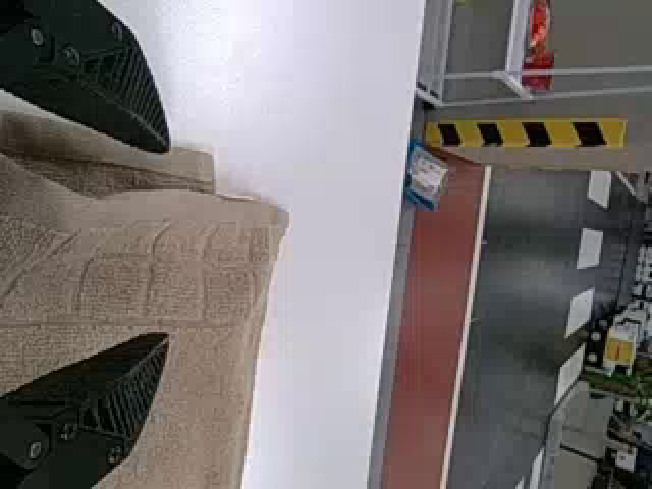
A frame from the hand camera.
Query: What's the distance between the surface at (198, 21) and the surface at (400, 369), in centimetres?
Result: 215.4 centimetres
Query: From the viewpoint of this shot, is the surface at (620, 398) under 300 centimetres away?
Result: No
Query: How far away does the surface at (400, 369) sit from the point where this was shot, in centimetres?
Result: 220.4 centimetres
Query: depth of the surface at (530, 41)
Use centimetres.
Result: 152.0 centimetres
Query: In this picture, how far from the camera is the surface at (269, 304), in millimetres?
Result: 299 millimetres
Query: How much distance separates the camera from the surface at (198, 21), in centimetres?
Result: 23.1 centimetres
